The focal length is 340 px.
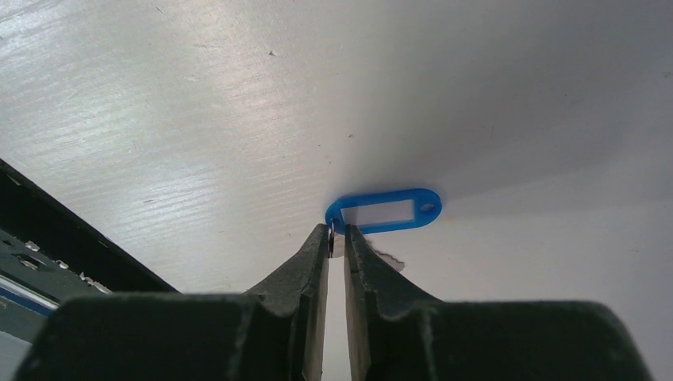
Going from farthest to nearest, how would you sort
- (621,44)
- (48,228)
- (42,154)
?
1. (48,228)
2. (42,154)
3. (621,44)

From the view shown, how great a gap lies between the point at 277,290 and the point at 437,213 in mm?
88

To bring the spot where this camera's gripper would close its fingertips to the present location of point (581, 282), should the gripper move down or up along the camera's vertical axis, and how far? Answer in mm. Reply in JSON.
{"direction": "down", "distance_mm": 34}

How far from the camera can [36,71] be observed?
106mm

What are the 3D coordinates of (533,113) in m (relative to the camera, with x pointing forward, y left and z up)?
(0.111, -0.064, 0.025)

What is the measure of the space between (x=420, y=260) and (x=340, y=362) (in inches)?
6.20

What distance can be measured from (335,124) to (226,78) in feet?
0.123

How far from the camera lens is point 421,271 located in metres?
0.181

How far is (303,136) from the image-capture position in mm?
121

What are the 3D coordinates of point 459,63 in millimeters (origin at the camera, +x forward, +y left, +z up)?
(100, -35, 37)

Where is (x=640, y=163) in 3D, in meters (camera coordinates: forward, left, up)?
(0.125, -0.111, 0.010)

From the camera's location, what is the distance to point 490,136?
0.388 ft

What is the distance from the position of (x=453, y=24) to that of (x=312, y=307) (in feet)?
0.267

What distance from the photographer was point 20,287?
207 mm

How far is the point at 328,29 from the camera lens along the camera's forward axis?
0.310ft

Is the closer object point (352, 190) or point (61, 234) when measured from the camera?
point (352, 190)

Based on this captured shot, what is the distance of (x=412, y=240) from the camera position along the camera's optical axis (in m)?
0.163

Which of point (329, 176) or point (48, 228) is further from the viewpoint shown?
point (48, 228)

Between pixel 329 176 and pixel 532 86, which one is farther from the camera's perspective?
pixel 329 176

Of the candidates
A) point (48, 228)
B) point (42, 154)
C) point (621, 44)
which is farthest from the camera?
point (48, 228)

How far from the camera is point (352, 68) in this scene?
102 mm

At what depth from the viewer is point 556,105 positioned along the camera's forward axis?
0.109 meters

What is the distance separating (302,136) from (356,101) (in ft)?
0.077

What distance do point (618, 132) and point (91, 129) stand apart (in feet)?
0.606

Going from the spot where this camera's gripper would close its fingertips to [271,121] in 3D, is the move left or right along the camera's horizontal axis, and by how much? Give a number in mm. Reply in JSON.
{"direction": "left", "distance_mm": 22}

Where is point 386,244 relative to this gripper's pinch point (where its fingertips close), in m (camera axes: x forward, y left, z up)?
(0.016, -0.025, -0.009)

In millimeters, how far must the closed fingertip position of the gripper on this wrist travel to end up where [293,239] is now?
26
